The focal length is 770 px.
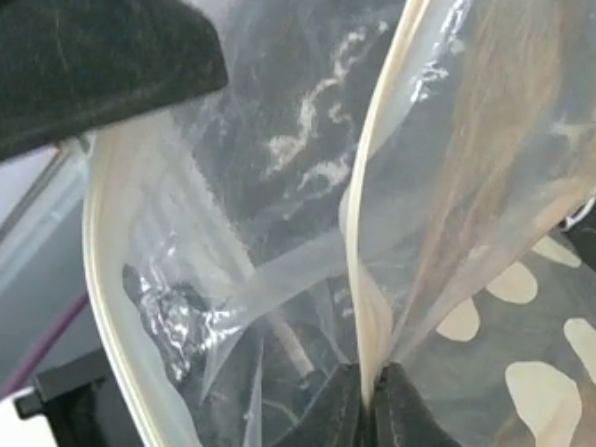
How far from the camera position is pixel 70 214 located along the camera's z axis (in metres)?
0.600

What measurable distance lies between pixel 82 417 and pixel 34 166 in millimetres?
357

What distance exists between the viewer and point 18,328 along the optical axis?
0.607 m

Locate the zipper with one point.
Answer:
(390, 65)

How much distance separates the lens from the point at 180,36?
133 millimetres

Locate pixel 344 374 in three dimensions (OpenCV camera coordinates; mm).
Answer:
(8, 26, 131)

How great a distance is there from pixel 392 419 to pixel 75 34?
0.078 metres

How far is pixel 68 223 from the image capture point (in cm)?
60.0

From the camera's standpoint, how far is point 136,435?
31.0 centimetres

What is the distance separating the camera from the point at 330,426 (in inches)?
4.11

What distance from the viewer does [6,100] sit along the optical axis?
0.415ft

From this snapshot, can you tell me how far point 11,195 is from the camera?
0.641 m

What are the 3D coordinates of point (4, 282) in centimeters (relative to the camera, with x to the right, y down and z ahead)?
(-23.0, 4.8, 63.3)
